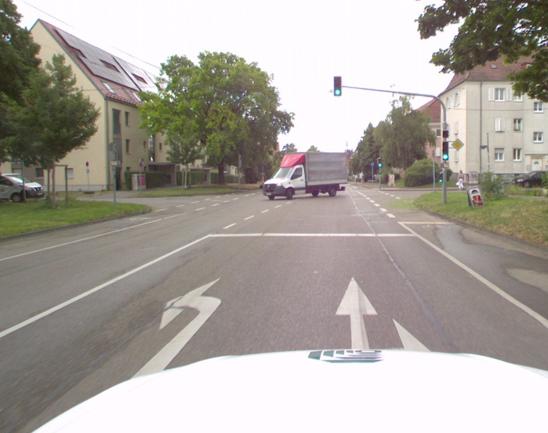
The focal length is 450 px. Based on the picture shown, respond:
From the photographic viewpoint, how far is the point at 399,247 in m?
9.73

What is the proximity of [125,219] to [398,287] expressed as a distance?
15.0 m

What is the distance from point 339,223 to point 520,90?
719 centimetres

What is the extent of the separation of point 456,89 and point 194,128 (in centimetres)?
2686

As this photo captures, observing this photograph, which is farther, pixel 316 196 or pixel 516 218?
pixel 316 196

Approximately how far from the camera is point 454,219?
15377 mm

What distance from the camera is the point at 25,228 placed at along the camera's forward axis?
47.9 ft

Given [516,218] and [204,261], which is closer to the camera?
[204,261]

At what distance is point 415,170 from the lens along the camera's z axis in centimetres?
4307

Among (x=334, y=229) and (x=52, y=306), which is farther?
(x=334, y=229)

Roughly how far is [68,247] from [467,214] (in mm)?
12199

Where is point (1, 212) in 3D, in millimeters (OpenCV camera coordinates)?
(-10879, -277, 20266)

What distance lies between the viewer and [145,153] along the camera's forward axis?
53.0 m

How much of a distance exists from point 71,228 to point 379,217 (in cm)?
1082

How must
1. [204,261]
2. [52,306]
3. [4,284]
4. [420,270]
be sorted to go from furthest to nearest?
[204,261] → [4,284] → [420,270] → [52,306]

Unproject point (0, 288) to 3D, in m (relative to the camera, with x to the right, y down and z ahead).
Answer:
(-3.93, 1.01, 7.41)

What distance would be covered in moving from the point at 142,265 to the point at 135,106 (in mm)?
39115

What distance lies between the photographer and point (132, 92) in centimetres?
5240

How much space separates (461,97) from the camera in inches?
1646

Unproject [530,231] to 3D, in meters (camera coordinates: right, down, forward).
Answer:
(6.00, 0.37, 9.78)

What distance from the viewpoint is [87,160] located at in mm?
44135

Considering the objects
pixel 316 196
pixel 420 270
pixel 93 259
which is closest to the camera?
pixel 420 270

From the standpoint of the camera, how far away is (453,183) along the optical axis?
1594 inches
